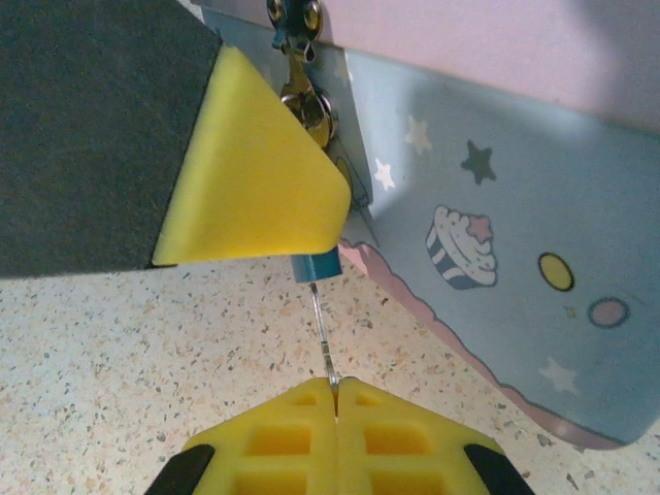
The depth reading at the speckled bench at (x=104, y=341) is 19.9 centimeters.
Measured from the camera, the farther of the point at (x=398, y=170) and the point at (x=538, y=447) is the point at (x=538, y=447).
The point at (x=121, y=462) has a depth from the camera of 16.2 centimeters.
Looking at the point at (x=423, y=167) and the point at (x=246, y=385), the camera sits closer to the point at (x=423, y=167).
